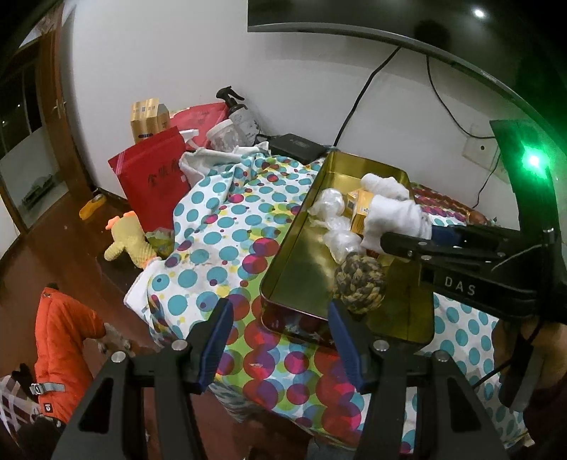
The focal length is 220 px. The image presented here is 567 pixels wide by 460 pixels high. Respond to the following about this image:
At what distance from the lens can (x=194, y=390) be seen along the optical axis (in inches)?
2.38

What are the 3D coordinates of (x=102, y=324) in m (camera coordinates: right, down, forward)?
(-0.623, 0.284, 0.535)

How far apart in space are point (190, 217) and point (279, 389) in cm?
28.8

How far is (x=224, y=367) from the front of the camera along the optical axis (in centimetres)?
16.7

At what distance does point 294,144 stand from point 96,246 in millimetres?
1402

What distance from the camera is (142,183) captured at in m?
0.30

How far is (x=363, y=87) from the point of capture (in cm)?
34.0

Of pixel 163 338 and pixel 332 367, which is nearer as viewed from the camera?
pixel 332 367

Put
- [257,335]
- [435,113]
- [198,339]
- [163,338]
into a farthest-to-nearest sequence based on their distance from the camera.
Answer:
[435,113]
[163,338]
[257,335]
[198,339]

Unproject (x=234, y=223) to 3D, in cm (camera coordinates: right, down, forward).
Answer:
(-6.3, -2.9, 30.0)

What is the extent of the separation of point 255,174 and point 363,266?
318mm

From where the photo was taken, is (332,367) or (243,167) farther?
(243,167)

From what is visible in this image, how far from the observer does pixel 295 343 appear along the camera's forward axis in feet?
0.61

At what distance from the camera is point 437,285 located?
0.10 metres

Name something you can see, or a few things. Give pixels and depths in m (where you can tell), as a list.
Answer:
- braided rope ball (360, 283)
- yellow plush toy (129, 241): 0.391 m
- orange jacket (60, 350)
- gold tin tray (301, 262): 0.249 m
- spray bottle (241, 113): 0.456 m
- black box (296, 145): 0.451 m

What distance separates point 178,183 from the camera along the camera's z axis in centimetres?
37.5

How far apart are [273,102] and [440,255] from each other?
1.719 ft

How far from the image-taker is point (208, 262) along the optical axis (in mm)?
249
